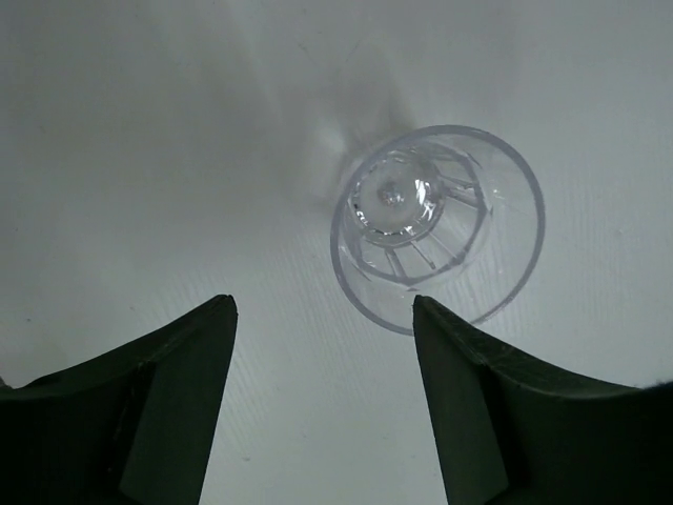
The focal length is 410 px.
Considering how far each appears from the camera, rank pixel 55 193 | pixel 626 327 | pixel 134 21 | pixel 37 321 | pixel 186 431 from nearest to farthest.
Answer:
pixel 186 431, pixel 134 21, pixel 55 193, pixel 37 321, pixel 626 327

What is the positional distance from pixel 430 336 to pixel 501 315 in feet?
0.559

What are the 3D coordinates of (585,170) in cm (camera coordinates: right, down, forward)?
(14.7, -5.2, 24.4)

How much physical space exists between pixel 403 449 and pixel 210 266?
7.60 inches

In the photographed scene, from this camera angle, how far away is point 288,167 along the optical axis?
22.9 centimetres

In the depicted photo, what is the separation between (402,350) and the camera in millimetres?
274

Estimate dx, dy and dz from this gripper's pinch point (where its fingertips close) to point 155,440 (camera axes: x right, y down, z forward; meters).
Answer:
(-0.032, 0.021, -0.065)

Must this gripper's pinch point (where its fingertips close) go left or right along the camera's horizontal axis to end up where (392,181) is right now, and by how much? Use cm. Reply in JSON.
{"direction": "right", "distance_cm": 3.6}

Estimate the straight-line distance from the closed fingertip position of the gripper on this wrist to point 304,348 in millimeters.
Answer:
126

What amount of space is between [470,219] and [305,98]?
0.119 m

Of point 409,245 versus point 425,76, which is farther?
point 409,245

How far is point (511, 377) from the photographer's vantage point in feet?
0.244

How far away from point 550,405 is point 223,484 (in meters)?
0.307

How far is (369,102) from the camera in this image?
22.1cm

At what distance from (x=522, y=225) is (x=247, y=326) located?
181 mm

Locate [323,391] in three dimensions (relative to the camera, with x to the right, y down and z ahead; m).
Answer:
(-0.011, 0.091, 0.280)

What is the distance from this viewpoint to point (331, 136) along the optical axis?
225 mm

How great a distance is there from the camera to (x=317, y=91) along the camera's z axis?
21.7cm

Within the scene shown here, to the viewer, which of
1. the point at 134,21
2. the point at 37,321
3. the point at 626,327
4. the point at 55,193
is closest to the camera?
the point at 134,21

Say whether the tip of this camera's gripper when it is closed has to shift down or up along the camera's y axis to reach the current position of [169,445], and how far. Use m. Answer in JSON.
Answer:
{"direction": "down", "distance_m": 0.026}

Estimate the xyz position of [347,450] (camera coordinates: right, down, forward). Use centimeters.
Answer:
(0.6, 14.0, 29.8)

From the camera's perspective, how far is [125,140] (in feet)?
0.713

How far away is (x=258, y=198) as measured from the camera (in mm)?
233

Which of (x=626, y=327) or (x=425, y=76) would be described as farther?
(x=626, y=327)

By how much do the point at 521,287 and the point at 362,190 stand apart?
0.405 feet

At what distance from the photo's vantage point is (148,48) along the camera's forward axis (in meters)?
0.204

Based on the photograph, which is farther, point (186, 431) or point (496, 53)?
point (496, 53)
